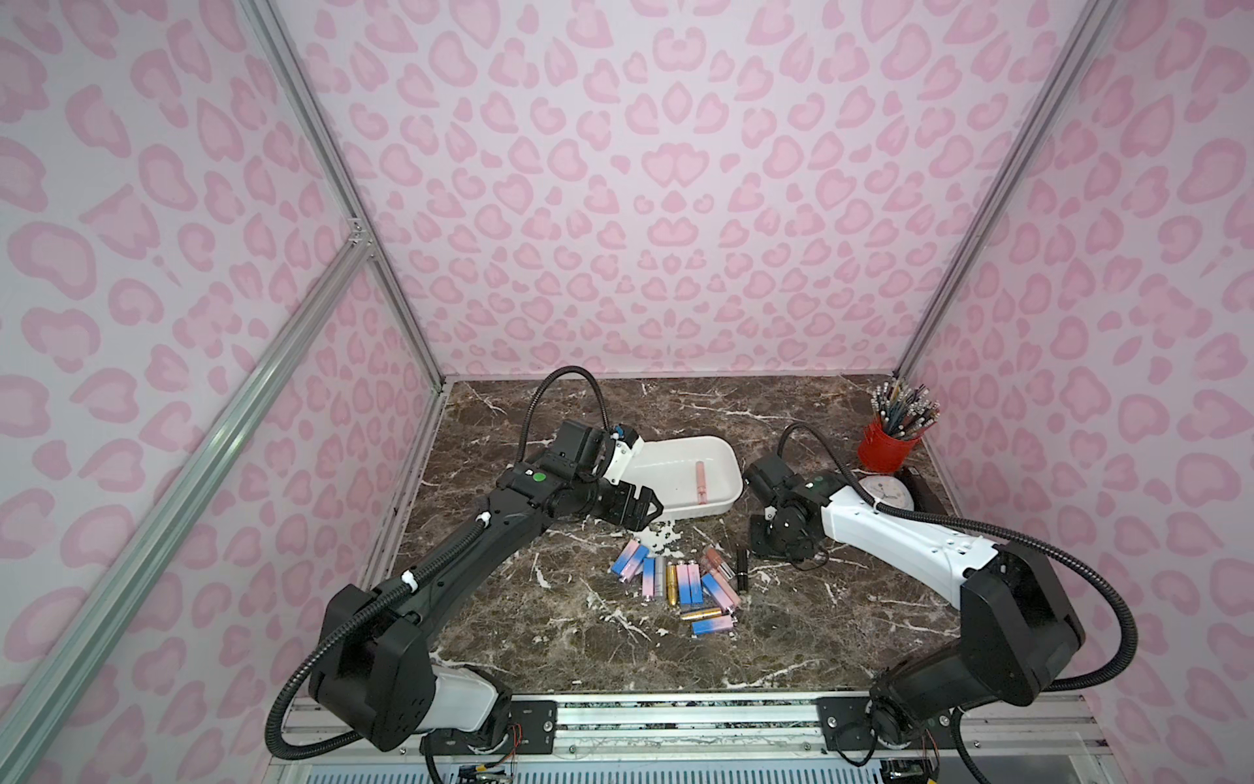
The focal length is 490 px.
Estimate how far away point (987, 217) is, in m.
0.93
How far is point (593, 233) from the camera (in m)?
0.99
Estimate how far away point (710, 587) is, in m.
0.88
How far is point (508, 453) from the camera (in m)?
1.09
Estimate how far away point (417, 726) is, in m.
0.46
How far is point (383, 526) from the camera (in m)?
1.04
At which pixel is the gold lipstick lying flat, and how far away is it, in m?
(691, 615), 0.855 m
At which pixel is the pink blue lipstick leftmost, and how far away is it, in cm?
(633, 553), 92.0 cm
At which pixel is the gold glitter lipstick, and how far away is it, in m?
(671, 567), 0.909 m
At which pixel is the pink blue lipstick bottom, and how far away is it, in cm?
(720, 624), 83.8 cm
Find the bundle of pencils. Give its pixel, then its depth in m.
(909, 408), 0.924 m
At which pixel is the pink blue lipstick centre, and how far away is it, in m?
(689, 579), 0.886 m
